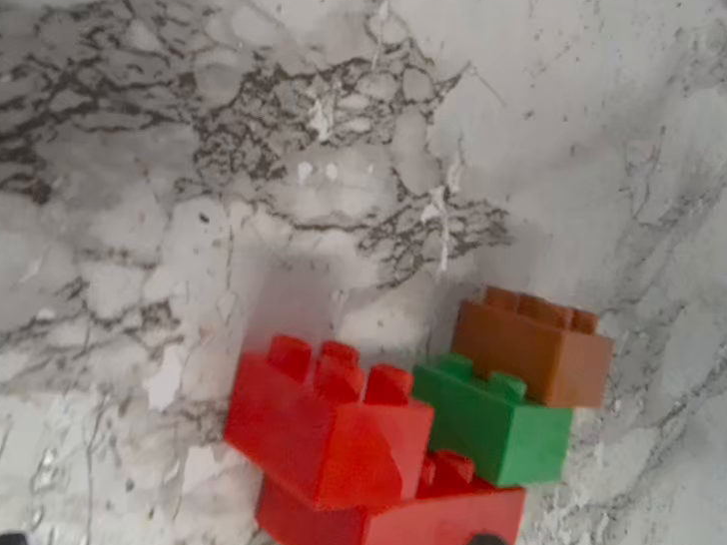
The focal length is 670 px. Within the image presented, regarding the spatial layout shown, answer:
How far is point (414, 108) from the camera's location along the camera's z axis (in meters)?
0.181

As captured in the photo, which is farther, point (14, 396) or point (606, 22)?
point (606, 22)

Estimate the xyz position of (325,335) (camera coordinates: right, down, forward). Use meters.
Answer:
(-0.011, 0.014, 0.173)

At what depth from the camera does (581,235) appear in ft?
0.854

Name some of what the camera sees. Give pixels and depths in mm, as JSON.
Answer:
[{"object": "longer red brick", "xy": [393, 530], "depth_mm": 152}]

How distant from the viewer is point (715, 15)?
31.3cm

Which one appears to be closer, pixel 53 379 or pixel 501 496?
pixel 53 379

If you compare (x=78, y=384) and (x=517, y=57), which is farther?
(x=517, y=57)

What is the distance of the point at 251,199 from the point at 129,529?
70 millimetres

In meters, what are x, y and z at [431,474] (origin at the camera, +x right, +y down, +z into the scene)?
(0.014, 0.044, 0.172)

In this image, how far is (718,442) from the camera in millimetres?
413

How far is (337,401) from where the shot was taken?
13.7 cm

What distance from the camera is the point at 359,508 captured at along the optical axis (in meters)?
0.147

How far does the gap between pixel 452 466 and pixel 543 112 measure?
11.1 cm

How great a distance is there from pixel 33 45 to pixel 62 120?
0.013m

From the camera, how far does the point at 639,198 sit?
28.9 cm

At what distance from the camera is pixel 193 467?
0.150m

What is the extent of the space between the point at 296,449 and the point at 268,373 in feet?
0.053
